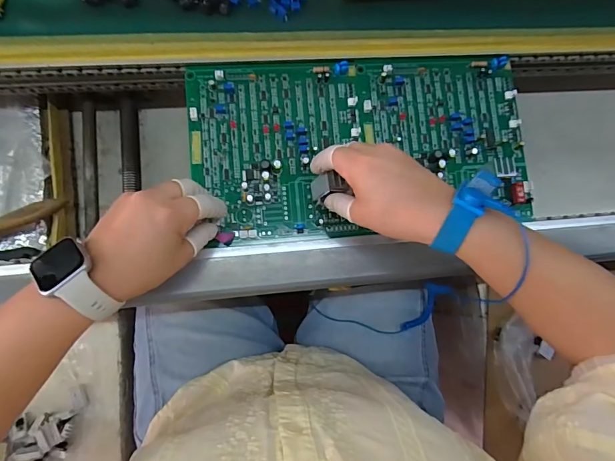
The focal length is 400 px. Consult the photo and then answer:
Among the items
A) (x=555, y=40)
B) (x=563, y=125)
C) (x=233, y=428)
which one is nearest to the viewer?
(x=233, y=428)

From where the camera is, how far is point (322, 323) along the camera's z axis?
1.877 feet

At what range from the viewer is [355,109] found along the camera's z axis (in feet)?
1.384

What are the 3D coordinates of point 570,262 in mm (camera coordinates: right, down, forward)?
(202, 24, 305)

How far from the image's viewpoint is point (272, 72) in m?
0.417

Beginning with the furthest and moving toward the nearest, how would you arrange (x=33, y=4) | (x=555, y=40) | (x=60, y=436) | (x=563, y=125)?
(x=563, y=125) > (x=60, y=436) > (x=555, y=40) > (x=33, y=4)

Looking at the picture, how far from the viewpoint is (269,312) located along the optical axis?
60.3 centimetres

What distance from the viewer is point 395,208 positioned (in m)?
0.306

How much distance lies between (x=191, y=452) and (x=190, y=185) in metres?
0.199

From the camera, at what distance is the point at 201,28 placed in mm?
408

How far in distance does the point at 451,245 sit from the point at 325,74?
0.742 feet

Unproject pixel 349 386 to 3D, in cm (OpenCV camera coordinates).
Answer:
(4.0, 14.9, 37.8)

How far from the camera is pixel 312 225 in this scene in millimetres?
403

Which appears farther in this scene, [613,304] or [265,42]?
[265,42]

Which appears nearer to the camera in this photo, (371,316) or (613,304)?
(613,304)

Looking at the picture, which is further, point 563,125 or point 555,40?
point 563,125

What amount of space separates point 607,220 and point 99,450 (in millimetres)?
705

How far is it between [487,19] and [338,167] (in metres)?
0.341

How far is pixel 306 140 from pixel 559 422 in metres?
0.314

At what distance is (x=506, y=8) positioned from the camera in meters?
0.489

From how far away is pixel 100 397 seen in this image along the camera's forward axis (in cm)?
56.7

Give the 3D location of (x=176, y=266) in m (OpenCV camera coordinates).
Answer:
(-0.105, 0.029, 0.317)

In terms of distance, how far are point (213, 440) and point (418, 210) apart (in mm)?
224
